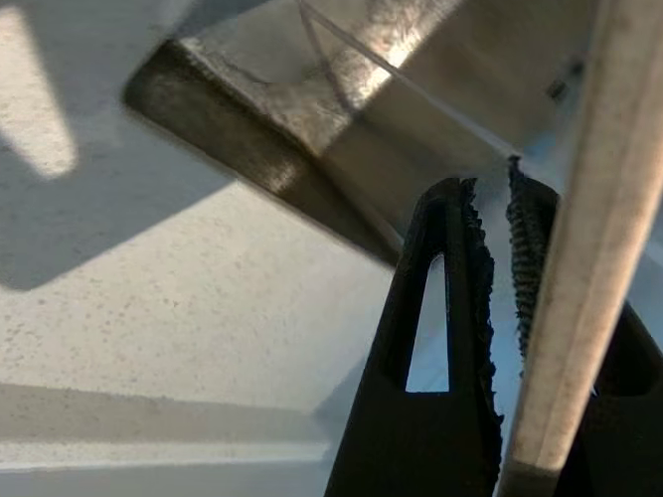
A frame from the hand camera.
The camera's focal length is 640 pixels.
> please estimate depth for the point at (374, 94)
around 71 centimetres
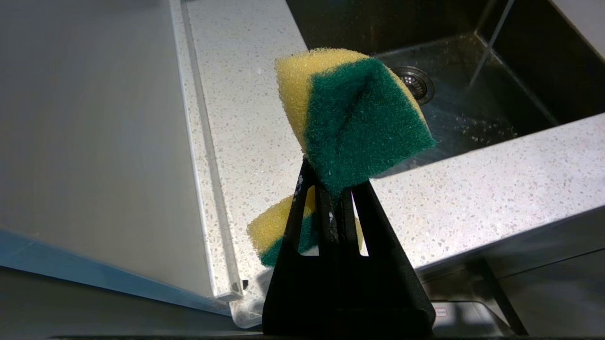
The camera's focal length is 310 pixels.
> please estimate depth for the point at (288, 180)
around 34 centimetres
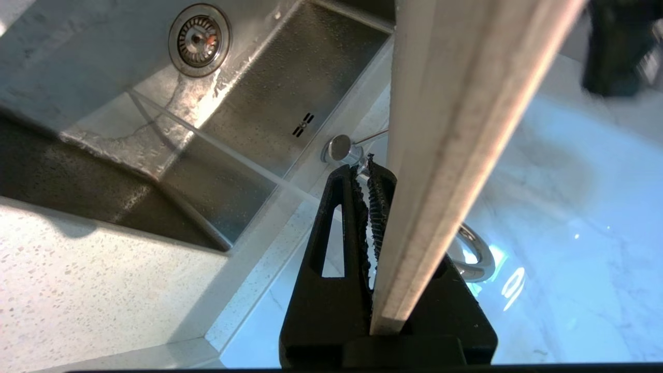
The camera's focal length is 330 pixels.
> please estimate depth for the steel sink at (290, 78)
around 62 centimetres
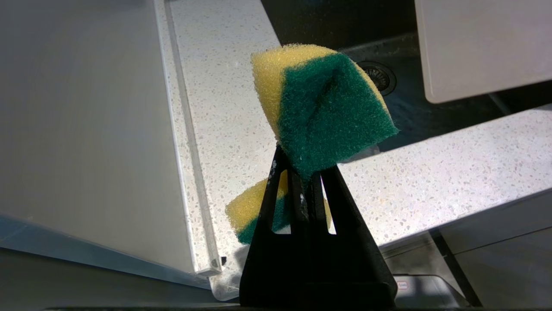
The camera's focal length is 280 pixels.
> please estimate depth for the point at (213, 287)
around 27 centimetres
